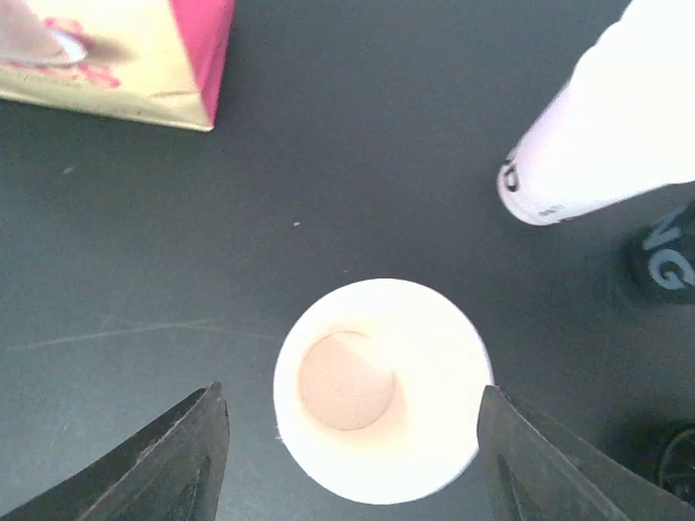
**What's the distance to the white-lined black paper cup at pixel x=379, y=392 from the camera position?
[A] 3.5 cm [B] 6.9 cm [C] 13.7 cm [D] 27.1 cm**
[D]

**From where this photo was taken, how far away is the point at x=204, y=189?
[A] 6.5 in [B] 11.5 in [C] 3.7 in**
[B]

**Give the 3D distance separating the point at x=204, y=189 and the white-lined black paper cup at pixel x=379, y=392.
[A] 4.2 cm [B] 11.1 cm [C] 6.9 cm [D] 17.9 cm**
[D]

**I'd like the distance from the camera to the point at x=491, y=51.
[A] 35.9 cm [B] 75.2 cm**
[A]

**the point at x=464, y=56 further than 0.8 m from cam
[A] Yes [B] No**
[B]

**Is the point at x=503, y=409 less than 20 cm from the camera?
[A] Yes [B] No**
[A]

